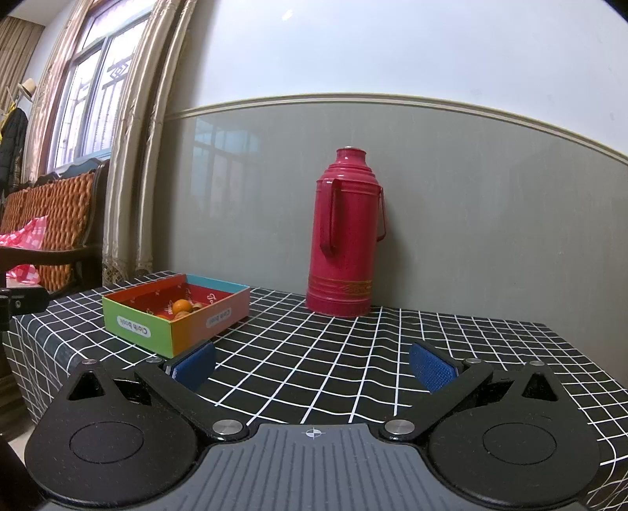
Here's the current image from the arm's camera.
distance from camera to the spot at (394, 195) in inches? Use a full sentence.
From the viewpoint of this photo, the spot at (394, 195) is 27.6 inches away.

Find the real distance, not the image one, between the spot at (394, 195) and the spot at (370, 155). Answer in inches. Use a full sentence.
The spot at (394, 195) and the spot at (370, 155) are 4.8 inches apart.

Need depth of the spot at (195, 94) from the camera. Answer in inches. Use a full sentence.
Measured from the camera, the spot at (195, 94) is 33.2 inches away.

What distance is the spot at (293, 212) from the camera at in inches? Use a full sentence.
The camera depth at the spot at (293, 212) is 30.7 inches.

